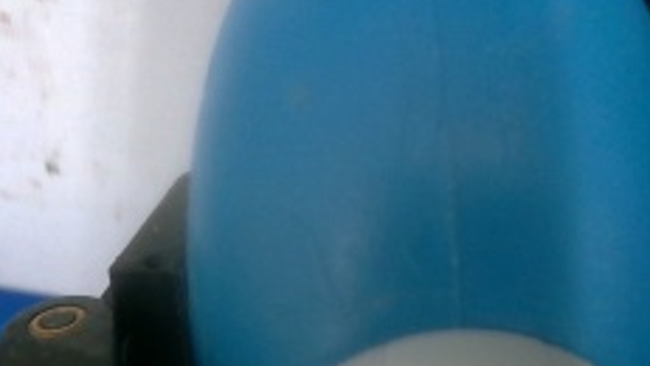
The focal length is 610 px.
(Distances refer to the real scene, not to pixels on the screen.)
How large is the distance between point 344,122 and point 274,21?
0.057ft

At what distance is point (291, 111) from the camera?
0.239 ft

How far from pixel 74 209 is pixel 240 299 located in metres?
0.29

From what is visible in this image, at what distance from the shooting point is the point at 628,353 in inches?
2.60

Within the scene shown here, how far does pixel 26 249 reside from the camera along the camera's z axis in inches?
13.63

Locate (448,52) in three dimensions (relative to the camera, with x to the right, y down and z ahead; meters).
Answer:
(0.015, -0.015, 0.071)

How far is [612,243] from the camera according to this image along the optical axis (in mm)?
67

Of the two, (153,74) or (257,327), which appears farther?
(153,74)

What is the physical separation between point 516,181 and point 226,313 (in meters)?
0.04

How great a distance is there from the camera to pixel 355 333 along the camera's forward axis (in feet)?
0.21

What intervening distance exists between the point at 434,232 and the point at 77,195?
30.2cm

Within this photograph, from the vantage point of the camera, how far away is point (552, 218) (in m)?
0.07

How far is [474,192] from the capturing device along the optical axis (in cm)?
6.7

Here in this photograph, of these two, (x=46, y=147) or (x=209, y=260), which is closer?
(x=209, y=260)

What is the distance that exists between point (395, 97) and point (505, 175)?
0.050 feet

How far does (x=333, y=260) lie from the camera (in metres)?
0.07

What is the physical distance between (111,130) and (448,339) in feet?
0.94

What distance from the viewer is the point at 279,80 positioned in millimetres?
74

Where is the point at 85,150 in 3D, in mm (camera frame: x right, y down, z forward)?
(-124, -17, 322)

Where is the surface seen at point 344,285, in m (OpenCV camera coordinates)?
(0.002, 0.011, 0.067)

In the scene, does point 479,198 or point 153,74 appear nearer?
point 479,198
